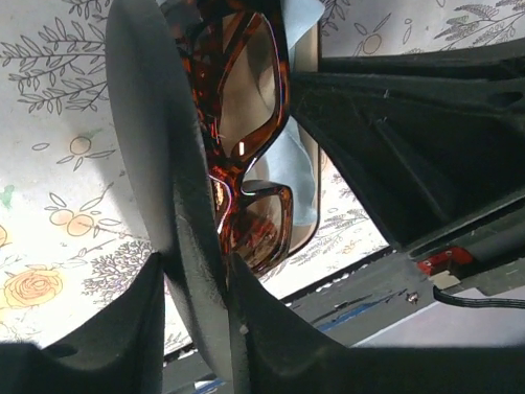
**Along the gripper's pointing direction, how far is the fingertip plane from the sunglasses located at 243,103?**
0.044 m

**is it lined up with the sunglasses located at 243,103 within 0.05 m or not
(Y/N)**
Y

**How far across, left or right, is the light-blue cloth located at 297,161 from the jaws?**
Right by 0.039 m

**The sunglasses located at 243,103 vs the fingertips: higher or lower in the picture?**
Higher

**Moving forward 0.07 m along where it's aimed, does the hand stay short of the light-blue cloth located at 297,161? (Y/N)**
N

